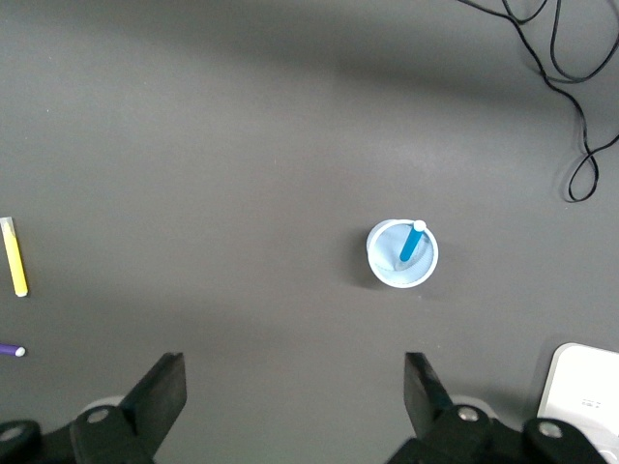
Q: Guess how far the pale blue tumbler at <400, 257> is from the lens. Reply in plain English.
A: Maybe 54.2 cm.
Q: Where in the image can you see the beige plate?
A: There isn't a beige plate in this view.
